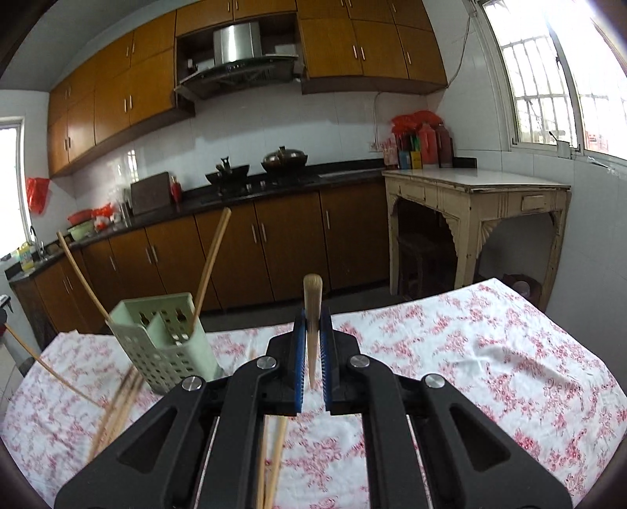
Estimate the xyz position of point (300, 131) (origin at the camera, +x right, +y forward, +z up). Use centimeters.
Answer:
(-9.8, 171.5, 95.9)

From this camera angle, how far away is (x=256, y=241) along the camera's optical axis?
1.407 metres

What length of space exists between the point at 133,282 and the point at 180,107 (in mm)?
1283

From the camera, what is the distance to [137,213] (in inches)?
65.51

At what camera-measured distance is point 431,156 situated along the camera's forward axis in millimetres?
1509

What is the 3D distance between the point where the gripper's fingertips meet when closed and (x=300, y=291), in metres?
1.459

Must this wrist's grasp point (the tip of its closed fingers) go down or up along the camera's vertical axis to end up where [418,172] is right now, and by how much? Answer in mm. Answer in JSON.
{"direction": "up", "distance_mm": 435}

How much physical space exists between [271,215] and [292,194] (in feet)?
0.551

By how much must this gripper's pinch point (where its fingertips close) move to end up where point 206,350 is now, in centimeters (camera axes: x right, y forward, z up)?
(-14.6, 15.9, -9.4)

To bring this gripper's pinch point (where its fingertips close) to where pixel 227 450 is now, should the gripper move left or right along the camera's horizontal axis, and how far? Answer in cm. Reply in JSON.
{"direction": "left", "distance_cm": 2.2}

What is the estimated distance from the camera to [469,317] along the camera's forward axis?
0.363m

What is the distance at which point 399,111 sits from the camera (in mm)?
1718

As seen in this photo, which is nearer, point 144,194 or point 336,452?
point 336,452

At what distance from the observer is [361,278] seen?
5.232ft

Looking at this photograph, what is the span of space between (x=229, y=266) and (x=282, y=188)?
0.579m

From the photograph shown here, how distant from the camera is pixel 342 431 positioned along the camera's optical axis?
0.724ft

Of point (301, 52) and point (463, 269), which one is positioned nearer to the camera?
point (463, 269)

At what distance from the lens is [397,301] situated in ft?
4.748

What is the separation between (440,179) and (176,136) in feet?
6.314

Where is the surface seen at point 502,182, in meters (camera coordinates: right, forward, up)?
(0.667, 0.628, 0.254)

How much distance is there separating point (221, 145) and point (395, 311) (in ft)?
5.937

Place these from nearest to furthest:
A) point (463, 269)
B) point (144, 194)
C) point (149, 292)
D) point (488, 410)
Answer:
1. point (488, 410)
2. point (463, 269)
3. point (149, 292)
4. point (144, 194)

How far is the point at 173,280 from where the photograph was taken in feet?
4.664

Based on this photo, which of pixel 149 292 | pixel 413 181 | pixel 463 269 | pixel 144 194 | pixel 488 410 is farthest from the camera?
pixel 144 194

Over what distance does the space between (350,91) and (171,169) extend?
160.4cm

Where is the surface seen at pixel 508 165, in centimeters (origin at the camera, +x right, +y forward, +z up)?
(121.2, 105.6, 55.2)

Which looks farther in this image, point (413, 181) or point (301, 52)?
point (301, 52)
